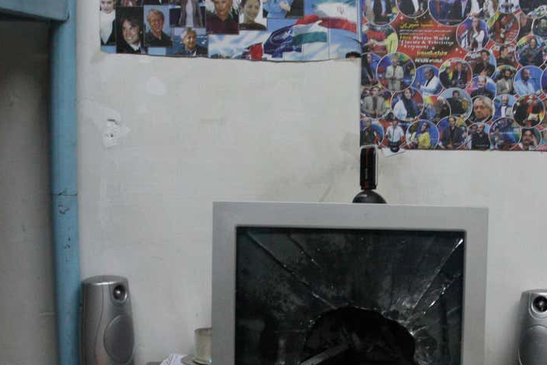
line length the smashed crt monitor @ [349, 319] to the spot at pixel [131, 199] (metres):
0.56
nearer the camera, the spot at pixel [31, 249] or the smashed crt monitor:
smashed crt monitor
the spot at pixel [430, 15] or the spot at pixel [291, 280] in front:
spot at pixel [291, 280]
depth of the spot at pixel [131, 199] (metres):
1.81
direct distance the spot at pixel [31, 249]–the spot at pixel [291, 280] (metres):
0.65
